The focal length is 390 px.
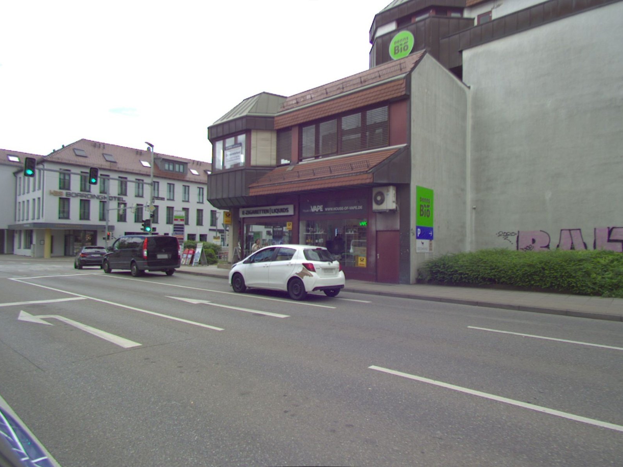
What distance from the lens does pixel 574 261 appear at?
11.9m

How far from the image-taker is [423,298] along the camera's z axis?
11158 mm

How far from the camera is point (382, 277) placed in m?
15.1

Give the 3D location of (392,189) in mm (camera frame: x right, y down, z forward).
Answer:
(3014, -1574, 14366)

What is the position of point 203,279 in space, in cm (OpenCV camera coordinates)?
(-505, 209, 1836)

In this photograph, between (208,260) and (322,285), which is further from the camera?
(208,260)

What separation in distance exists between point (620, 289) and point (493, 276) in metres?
3.29

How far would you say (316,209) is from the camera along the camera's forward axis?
56.9ft

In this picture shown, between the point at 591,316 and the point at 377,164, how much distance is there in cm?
808

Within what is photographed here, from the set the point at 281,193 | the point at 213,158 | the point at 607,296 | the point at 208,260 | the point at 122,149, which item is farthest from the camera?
the point at 122,149

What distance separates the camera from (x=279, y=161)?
19.0 m

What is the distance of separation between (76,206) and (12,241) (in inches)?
710

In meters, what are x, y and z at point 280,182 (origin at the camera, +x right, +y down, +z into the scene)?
(-1.41, -2.25, 17.53)

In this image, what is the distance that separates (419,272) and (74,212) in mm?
43890

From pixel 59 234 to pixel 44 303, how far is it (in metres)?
43.6

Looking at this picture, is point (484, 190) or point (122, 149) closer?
point (484, 190)

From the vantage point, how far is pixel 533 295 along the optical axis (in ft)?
37.3

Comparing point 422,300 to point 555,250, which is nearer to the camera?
point 422,300

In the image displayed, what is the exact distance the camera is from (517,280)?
40.4 feet

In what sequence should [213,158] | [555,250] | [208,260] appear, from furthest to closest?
[208,260], [213,158], [555,250]

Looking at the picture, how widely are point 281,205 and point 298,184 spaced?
8.18ft

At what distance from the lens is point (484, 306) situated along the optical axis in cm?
1003

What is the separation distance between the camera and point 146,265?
16901mm
